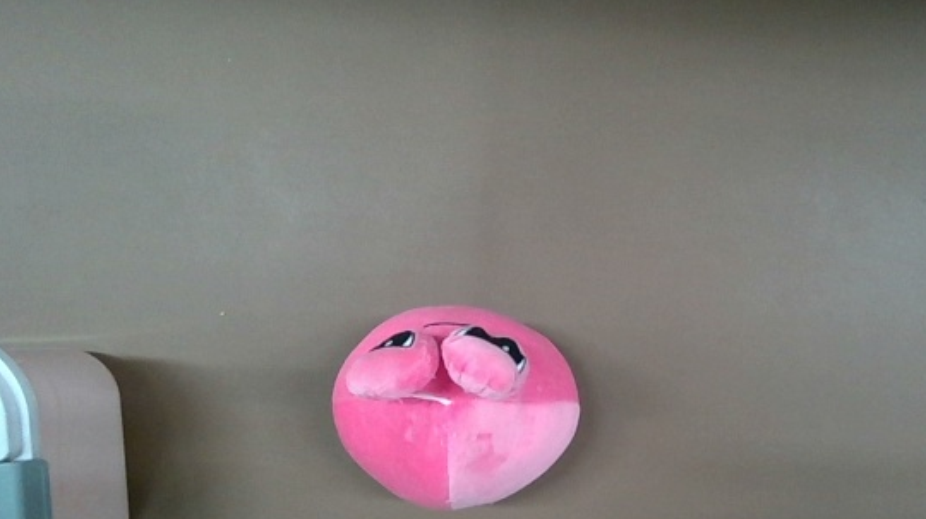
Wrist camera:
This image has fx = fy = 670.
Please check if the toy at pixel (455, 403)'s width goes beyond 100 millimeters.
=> Yes
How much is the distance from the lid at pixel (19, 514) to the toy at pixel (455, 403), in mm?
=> 292
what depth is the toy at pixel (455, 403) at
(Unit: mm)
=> 441
